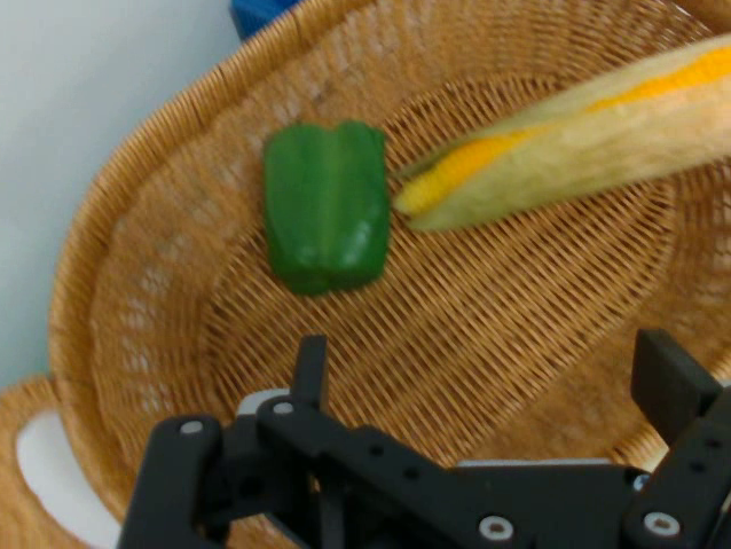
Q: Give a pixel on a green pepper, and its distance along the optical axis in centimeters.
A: (325, 208), 31.4 cm
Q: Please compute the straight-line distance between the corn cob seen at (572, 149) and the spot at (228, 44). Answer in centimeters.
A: 41.3
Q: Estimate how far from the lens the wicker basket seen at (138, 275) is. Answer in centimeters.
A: 34.5
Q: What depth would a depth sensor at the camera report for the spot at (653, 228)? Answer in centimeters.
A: 36.2
